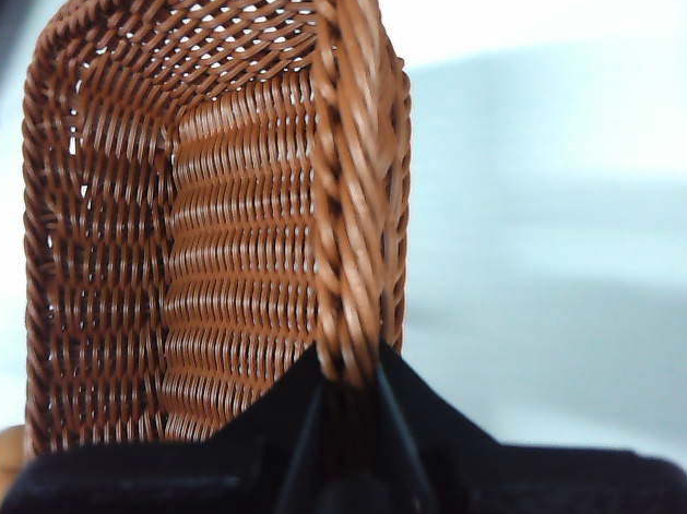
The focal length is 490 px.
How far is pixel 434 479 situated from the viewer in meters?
0.071

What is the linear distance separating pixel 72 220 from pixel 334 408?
0.596 feet

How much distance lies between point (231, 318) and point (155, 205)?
0.252 feet

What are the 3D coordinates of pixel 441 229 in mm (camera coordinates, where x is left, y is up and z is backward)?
(-58, 16, -287)

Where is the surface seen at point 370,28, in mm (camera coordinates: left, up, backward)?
(-6, 51, -110)

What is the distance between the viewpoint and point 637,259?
0.779 feet

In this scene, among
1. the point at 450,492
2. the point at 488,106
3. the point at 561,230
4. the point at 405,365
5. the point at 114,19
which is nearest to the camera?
the point at 450,492

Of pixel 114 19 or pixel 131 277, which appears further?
pixel 131 277

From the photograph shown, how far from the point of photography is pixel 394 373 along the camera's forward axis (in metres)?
0.107

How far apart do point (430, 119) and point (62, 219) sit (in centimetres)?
21.4

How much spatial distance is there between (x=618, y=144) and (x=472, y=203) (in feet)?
0.260

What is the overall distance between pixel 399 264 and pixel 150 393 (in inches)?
6.45

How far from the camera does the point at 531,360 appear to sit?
246mm

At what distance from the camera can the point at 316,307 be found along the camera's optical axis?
18.1 cm

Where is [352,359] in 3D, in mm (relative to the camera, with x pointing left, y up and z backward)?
(-2, -22, -106)

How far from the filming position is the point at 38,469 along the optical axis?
55 mm

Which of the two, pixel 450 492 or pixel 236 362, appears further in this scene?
pixel 236 362

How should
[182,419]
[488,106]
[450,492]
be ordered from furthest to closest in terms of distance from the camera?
[488,106], [182,419], [450,492]

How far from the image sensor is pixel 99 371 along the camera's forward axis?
0.235m

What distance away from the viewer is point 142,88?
23.6cm

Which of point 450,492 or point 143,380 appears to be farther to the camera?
point 143,380

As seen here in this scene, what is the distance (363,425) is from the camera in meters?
0.107

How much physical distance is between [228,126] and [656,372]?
22.6 centimetres
